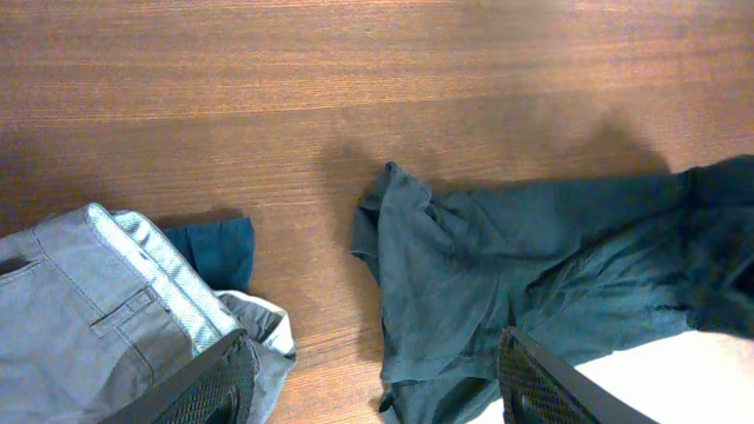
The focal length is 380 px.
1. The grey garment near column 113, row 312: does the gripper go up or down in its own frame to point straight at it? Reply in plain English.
For pointing at the grey garment near column 113, row 312, the required vertical shift in the gripper's own frame is down.
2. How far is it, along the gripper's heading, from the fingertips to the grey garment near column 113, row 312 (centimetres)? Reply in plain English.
The forward distance from the fingertips along the tool axis to the grey garment near column 113, row 312 is 15.1 centimetres.
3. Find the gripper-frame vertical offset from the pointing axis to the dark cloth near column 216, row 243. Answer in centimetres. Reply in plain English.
In the gripper's own frame, the vertical correction needed to align with the dark cloth near column 216, row 243 is 11.6 centimetres down.
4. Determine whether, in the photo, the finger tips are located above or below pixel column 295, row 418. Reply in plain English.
In the photo, the finger tips are above pixel column 295, row 418.
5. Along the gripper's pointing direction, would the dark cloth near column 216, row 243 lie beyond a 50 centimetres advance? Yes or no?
No.
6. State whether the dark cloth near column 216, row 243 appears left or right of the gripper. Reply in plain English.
Horizontally, the dark cloth near column 216, row 243 is offset from the gripper to the left.
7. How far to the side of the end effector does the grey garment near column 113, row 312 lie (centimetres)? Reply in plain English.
The left-right offset of the grey garment near column 113, row 312 with respect to the end effector is 19.8 centimetres left.
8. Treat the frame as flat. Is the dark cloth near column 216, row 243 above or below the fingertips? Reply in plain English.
The dark cloth near column 216, row 243 appears above the fingertips in the frame.
